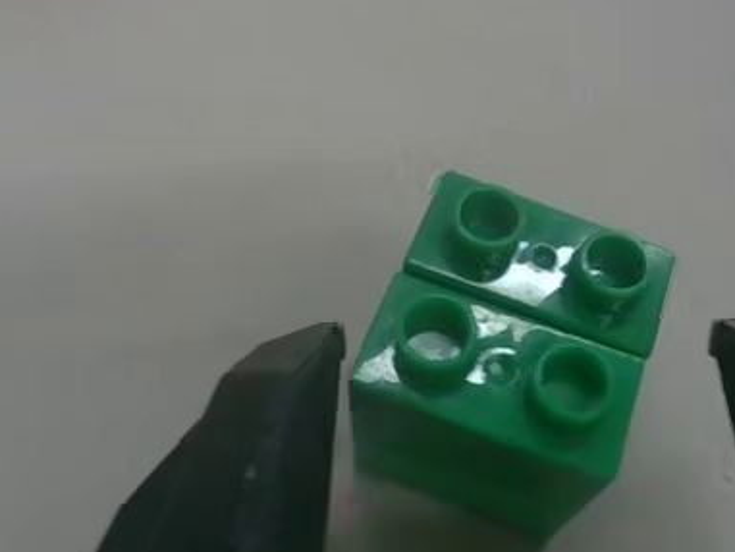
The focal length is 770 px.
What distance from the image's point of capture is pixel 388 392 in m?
0.09

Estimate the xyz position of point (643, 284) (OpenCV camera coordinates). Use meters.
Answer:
(0.033, 0.001, 0.088)

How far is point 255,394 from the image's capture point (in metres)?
0.08

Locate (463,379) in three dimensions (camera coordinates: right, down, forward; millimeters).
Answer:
(11, 12, 88)

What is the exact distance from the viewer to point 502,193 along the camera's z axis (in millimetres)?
96

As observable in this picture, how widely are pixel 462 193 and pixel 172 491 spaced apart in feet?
0.17

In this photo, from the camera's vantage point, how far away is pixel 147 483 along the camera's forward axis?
0.07 meters

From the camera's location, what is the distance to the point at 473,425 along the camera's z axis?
0.09m

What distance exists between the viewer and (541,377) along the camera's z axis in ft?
0.28

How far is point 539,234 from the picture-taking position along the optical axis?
3.78 inches

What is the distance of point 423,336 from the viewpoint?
0.09 m

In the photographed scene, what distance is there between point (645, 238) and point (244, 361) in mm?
74

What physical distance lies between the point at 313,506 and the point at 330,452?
11 millimetres

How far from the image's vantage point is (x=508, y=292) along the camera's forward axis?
0.09 m

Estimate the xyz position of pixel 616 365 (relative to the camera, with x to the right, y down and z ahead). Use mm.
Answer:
(29, 11, 87)
